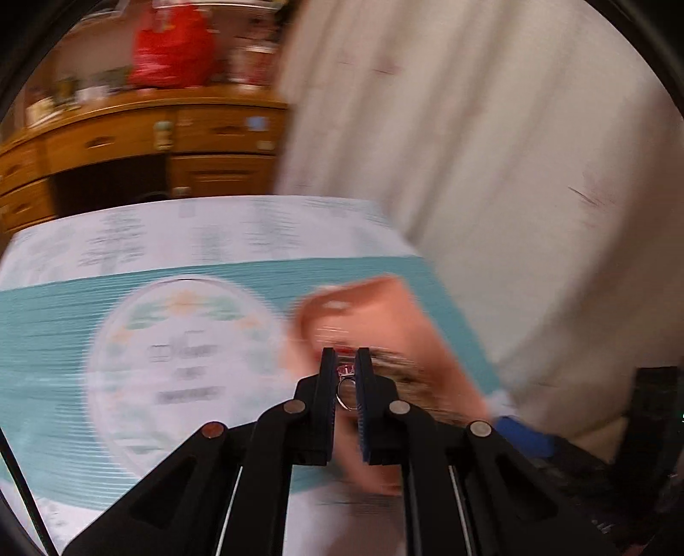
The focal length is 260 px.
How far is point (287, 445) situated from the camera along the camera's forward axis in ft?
0.216

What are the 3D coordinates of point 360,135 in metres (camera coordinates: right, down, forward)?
(0.038, -0.305, 0.454)

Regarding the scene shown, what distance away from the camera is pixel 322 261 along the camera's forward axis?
0.315 m

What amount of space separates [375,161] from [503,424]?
0.475m

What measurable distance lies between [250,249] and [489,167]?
1.012ft

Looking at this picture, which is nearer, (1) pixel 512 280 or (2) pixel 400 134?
(1) pixel 512 280

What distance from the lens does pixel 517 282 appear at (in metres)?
0.255

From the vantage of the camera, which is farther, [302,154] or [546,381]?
[302,154]

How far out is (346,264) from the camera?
1.062ft

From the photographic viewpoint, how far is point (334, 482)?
16.1cm

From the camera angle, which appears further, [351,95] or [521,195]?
[351,95]

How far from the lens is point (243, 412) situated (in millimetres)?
176

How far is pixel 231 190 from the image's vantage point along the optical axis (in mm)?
769

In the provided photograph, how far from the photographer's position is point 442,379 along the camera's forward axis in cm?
23.2

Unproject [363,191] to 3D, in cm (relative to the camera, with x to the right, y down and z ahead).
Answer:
(4.6, -19.9, 50.5)

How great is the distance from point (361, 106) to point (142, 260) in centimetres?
44.4

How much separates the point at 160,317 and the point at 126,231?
0.482ft

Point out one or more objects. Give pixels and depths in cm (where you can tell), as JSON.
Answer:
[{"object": "pink tray", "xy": [384, 317], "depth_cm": 28.3}, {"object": "pink stone", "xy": [345, 387]}]
